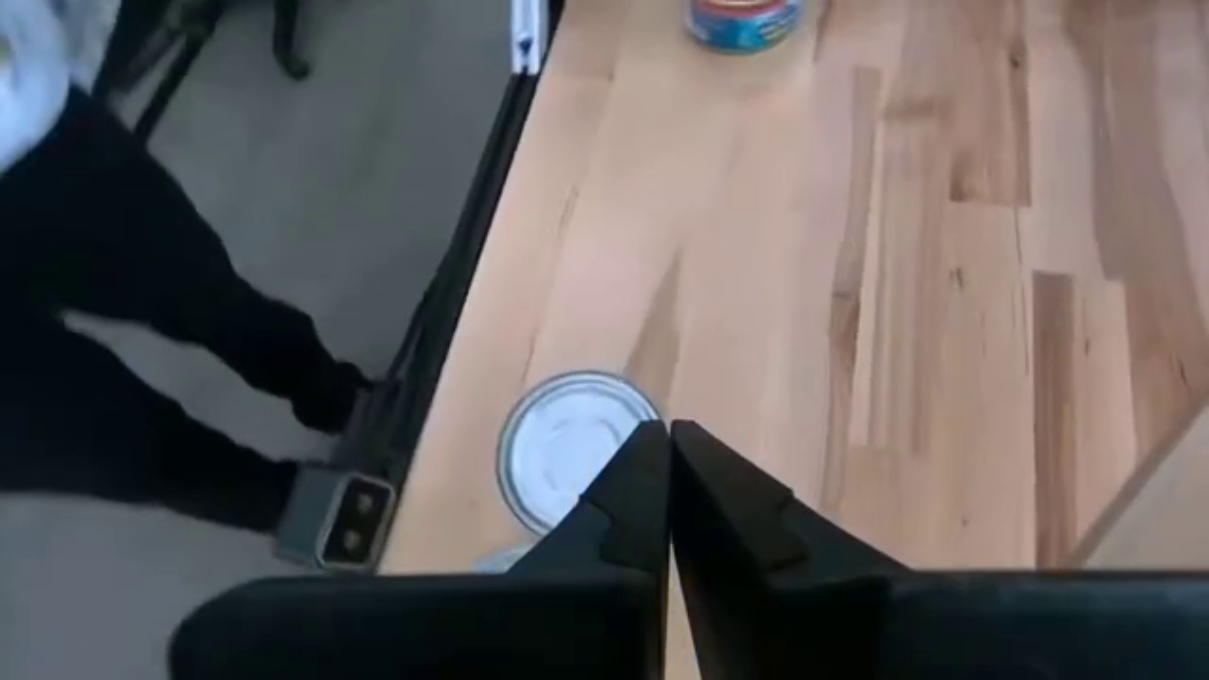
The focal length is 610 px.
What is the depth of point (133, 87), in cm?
184.7
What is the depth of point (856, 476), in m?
0.308
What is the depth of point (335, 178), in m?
1.568
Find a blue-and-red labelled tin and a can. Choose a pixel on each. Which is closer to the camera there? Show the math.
Blue-and-red labelled tin: at (741, 34), depth ≈ 40.6 cm
Can: at (573, 422), depth ≈ 30.5 cm
Depths: 30.5 < 40.6
Closer to the camera: can
